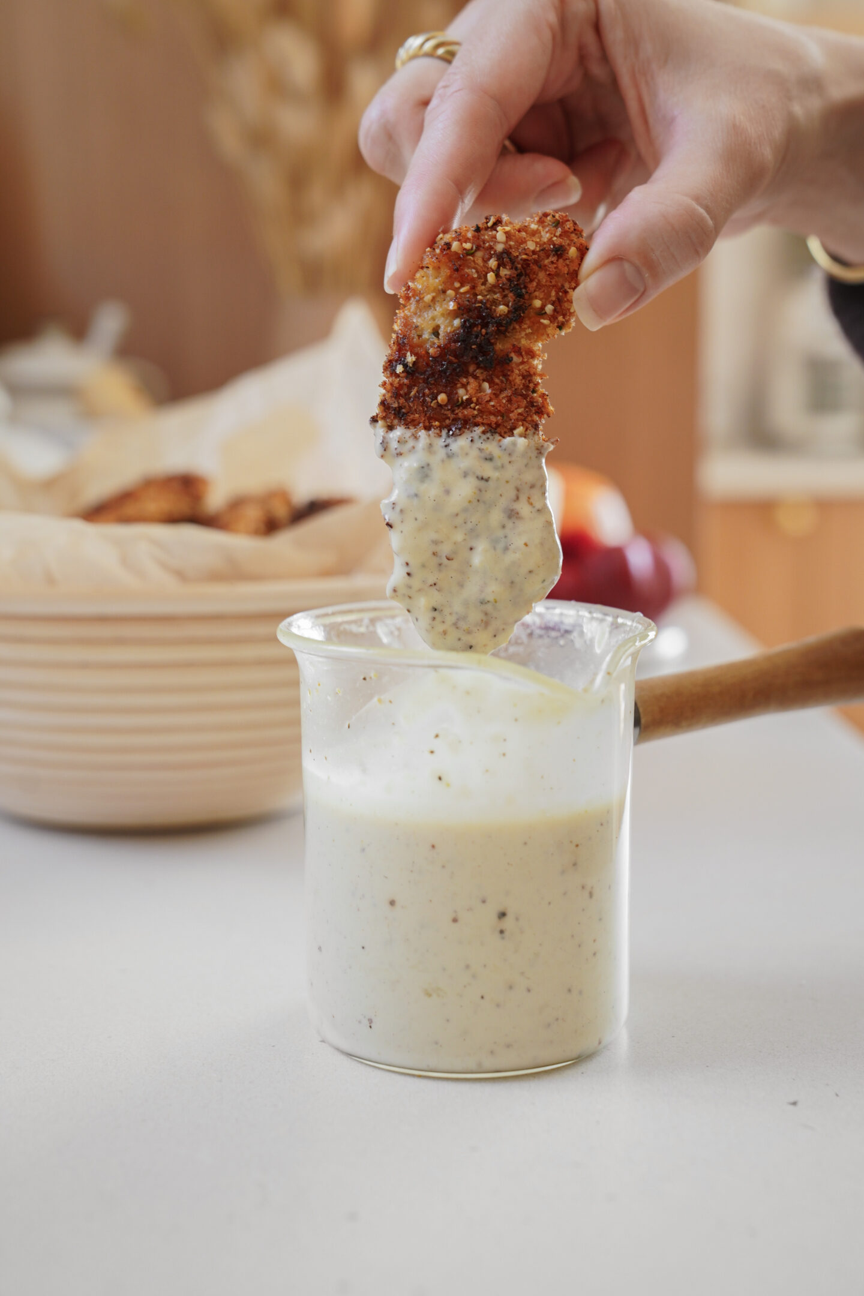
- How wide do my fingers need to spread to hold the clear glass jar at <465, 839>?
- Around 7.4 cm
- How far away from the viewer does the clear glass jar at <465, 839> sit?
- Around 42.1 cm
